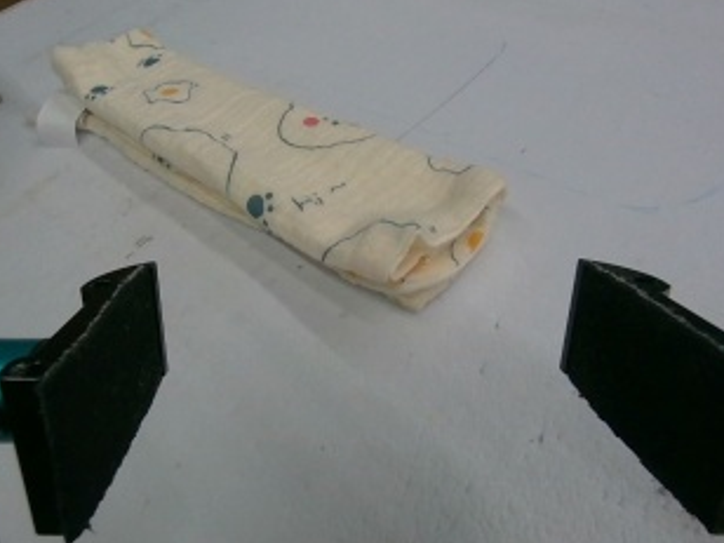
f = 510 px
**Question:** distance camera the spot at x=146, y=15
**Answer:** Approximately 0.415 m

**Question:** distance camera the spot at x=55, y=59
**Answer:** Approximately 0.297 m

**Question:** distance camera the spot at x=607, y=179
**Answer:** Approximately 0.227 m

**Question:** distance camera the spot at x=1, y=508
**Answer:** Approximately 0.161 m

**Question:** distance camera the spot at x=417, y=492
**Answer:** Approximately 0.153 m

**Question:** distance camera the spot at x=217, y=163
**Answer:** Approximately 0.225 m

